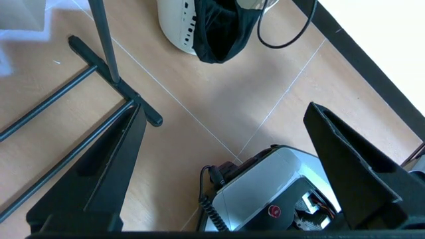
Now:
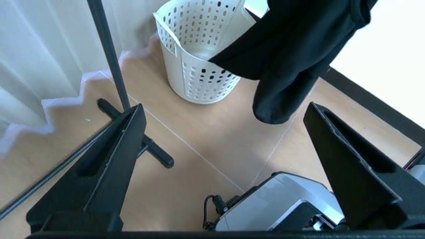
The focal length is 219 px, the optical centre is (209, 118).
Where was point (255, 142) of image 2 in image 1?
[252, 104]
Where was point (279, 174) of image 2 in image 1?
[281, 148]
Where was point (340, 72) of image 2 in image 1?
[349, 35]
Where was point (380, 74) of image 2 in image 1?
[392, 42]
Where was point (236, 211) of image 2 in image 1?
[234, 186]
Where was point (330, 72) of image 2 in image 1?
[338, 33]
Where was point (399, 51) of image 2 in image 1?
[423, 18]
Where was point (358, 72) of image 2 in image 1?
[368, 37]
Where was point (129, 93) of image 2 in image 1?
[110, 32]
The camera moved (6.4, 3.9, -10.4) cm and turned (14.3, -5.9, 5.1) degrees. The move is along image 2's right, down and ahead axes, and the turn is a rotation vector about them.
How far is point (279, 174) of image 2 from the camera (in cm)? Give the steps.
Same point in image 1: (281, 148)
Lens distortion: small
Corrected for the turn = (281, 148) rotated by (-14.3, 5.9, -5.1) degrees = (318, 201)
Disparity in x = 318 - 279 = 39 px
Pixels from centre = 318 - 209 = 109 px
Depth = (focal length × move right - pixels from centre × move ahead) / disparity = (219 × 6.4 - 109 × (-10.4)) / 39 = (1401.6 - (-1133.6)) / 39 = 2535.2 / 39 = 65.0 cm
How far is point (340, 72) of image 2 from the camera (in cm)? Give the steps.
Same point in image 1: (349, 35)
Lens distortion: small
Corrected for the turn = (349, 35) rotated by (-14.3, 5.9, -5.1) degrees = (366, 77)
Disparity in x = 366 - 340 = 26 px
Pixels from centre = 366 - 209 = 157 px
Depth = (focal length × move right - pixels from centre × move ahead) / disparity = (219 × 6.4 - 157 × (-10.4)) / 26 = (1401.6 - (-1632.8)) / 26 = 3034.4 / 26 = 116.7 cm
